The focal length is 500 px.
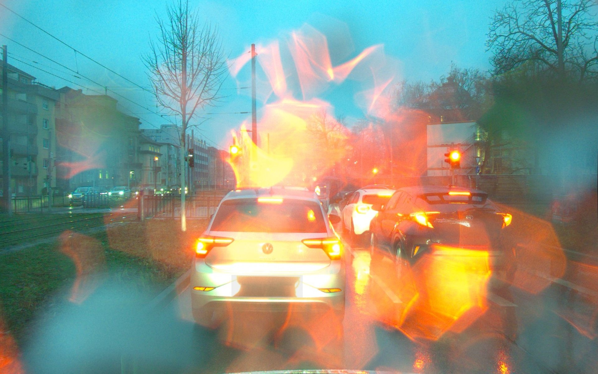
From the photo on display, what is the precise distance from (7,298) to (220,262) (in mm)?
3366

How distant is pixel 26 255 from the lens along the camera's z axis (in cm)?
1041

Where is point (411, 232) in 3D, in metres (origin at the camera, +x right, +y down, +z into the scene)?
(1.61, 0.68, 7.50)

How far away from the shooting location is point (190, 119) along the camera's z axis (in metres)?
14.4

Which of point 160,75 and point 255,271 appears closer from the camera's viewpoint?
point 255,271

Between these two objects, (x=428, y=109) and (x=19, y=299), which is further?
(x=428, y=109)

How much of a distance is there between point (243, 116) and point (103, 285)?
2484 cm

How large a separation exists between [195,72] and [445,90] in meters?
9.65

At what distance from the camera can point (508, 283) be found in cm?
733

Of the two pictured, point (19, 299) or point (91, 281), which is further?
point (91, 281)

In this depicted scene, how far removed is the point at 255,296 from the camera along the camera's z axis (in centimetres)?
501

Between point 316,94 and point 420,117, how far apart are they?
193 ft

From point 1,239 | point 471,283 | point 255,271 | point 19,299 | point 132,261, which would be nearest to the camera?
point 255,271

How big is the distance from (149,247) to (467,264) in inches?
279

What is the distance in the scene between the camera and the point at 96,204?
114 feet

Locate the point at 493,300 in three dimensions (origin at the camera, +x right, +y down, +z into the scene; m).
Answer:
(2.66, 1.55, 7.05)

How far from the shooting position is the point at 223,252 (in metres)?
5.17

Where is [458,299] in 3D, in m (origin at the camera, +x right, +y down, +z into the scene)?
(2.21, 1.58, 7.20)

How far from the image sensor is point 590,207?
40.4ft

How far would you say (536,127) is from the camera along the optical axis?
14.5m

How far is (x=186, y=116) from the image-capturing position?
14406mm

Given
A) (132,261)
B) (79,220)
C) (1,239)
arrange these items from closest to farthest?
(132,261) → (1,239) → (79,220)

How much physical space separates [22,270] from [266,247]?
17.9 ft
